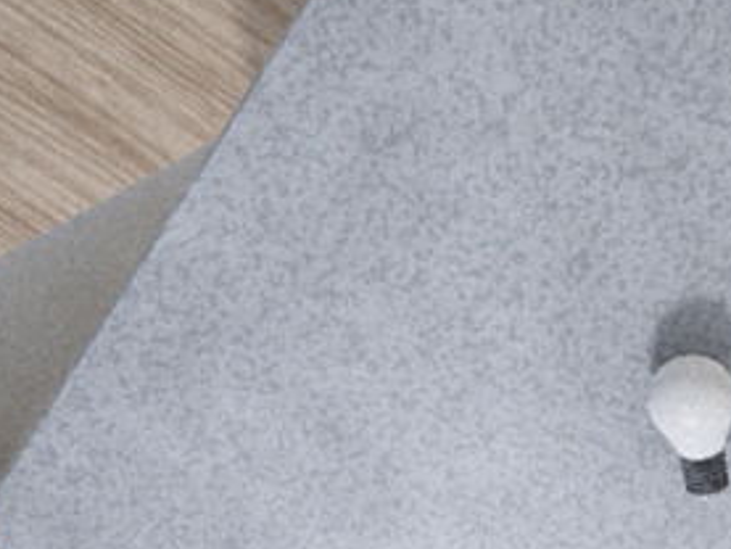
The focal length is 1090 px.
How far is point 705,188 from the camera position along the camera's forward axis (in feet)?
1.255

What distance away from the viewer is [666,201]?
0.386 meters

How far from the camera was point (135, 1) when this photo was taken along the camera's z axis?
4.422 feet

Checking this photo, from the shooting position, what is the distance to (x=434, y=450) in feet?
1.385

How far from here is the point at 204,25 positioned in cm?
134.4

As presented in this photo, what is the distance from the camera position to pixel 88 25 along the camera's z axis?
1.363 meters
